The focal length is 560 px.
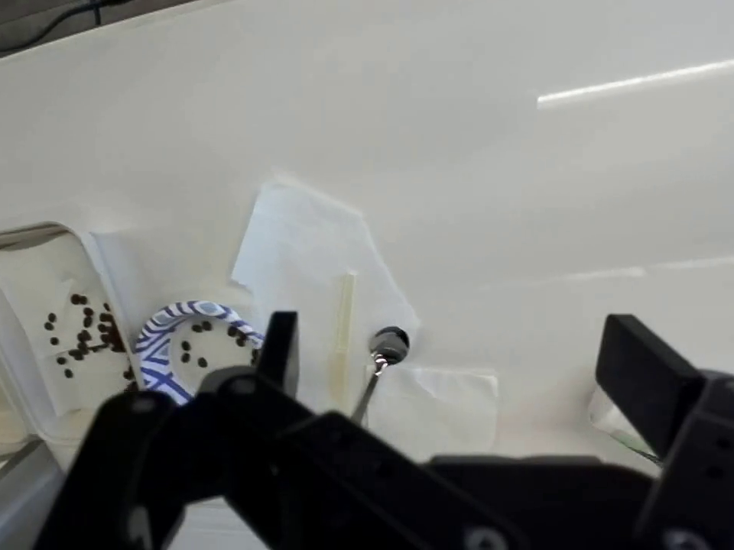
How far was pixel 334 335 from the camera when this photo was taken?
52.7 centimetres

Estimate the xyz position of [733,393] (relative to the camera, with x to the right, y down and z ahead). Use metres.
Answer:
(0.074, 0.024, 0.116)

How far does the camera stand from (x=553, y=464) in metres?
0.10

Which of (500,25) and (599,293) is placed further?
(599,293)

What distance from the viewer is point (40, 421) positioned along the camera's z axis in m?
0.59

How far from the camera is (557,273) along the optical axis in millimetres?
470

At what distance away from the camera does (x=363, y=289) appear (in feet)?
1.65

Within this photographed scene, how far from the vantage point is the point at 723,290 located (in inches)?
17.82

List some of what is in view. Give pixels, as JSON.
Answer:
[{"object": "cup", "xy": [614, 417]}]

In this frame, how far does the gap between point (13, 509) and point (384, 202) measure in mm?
535

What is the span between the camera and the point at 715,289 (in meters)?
0.45

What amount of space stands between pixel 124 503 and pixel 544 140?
415 mm

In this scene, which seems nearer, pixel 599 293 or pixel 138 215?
pixel 599 293

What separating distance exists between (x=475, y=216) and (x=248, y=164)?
198 mm

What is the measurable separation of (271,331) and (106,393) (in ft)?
1.78

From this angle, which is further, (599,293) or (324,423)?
(599,293)

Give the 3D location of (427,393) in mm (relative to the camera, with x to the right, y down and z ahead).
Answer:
(56, 111, 527)

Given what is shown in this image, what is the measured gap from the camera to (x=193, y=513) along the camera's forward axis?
2.131ft
